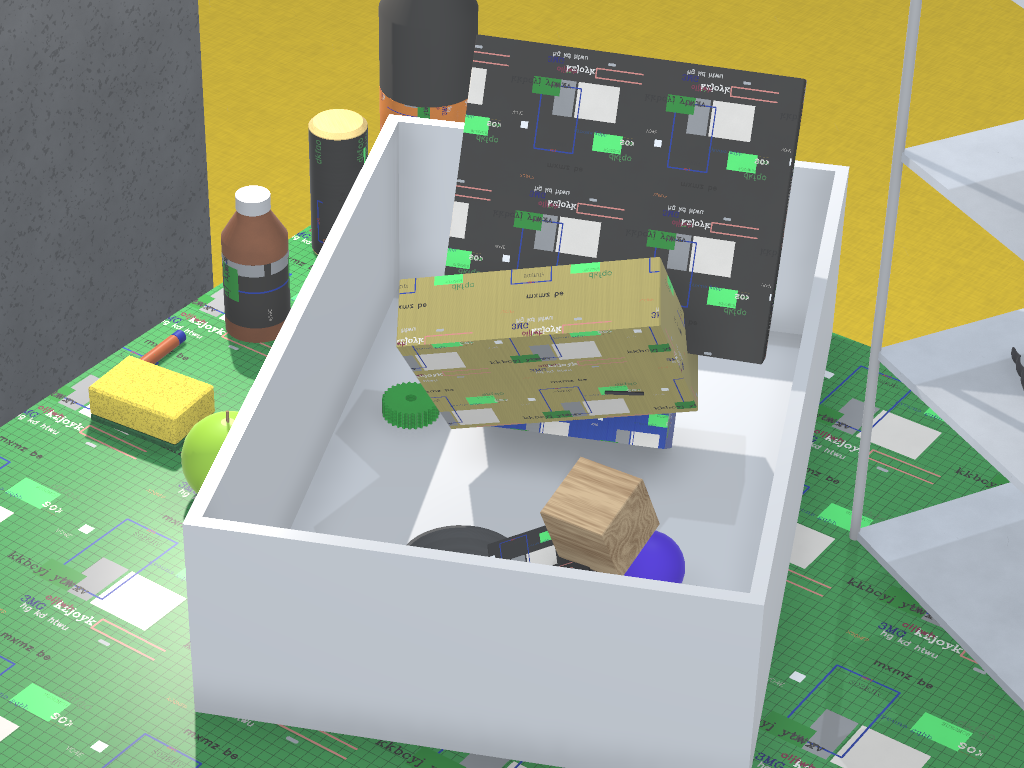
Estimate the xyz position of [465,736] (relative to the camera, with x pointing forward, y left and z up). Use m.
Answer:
(1.858, 0.033, -0.249)

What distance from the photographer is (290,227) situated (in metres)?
4.036

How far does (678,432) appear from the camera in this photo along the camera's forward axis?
2.190 metres

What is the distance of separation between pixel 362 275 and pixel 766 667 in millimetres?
536

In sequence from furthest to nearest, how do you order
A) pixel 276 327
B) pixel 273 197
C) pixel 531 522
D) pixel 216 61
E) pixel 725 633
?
1. pixel 216 61
2. pixel 273 197
3. pixel 276 327
4. pixel 531 522
5. pixel 725 633

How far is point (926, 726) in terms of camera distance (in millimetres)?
1898

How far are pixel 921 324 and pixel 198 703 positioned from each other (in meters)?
2.140

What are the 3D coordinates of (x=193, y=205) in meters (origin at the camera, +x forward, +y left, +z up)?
(2.738, 0.331, 0.186)

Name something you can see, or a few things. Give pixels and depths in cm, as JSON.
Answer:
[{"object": "block", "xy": [600, 517], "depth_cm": 187.7}, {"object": "sponge", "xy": [150, 402], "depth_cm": 215.8}]

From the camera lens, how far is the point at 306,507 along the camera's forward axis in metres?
2.096

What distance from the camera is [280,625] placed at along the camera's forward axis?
1835 millimetres

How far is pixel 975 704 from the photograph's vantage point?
75.55 inches

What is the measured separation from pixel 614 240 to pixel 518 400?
147 millimetres

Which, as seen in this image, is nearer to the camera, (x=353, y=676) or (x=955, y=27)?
(x=353, y=676)

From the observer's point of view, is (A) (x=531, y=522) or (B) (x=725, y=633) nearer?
(B) (x=725, y=633)

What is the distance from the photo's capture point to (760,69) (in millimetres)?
4495

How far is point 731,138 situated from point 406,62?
0.393 metres

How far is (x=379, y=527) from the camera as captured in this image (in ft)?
6.810
